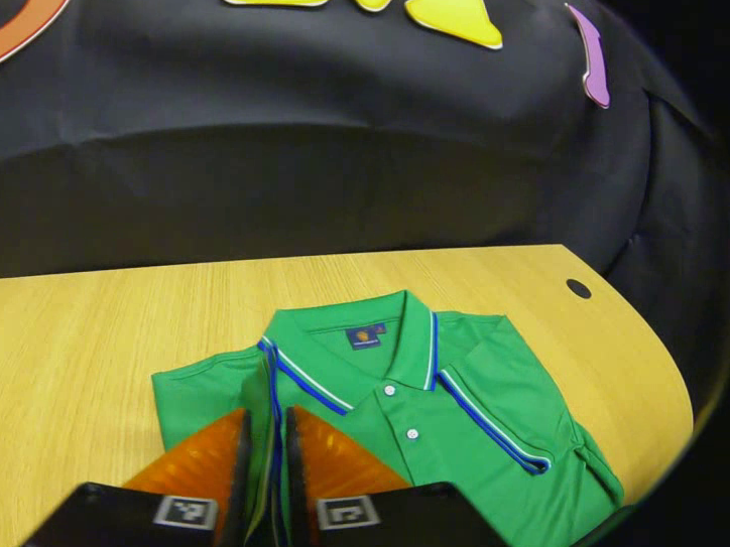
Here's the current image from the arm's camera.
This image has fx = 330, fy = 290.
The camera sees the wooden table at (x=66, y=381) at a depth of 152 millimeters.
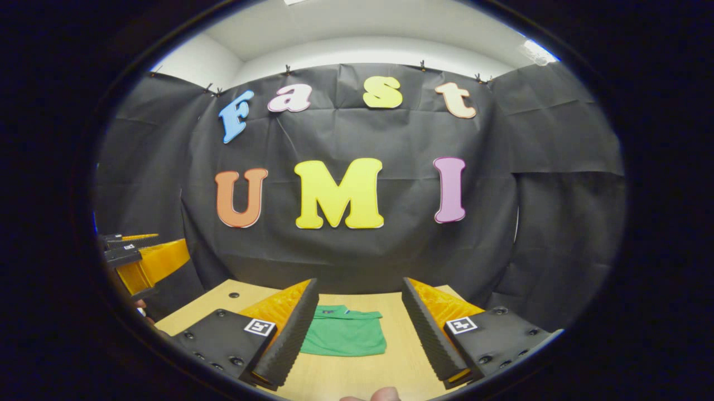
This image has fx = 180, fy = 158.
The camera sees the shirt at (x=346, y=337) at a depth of 402 millimeters.
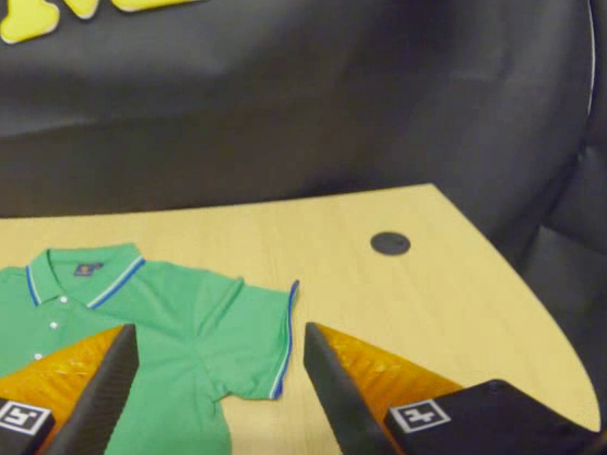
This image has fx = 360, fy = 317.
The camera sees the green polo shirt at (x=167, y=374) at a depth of 279 millimeters.
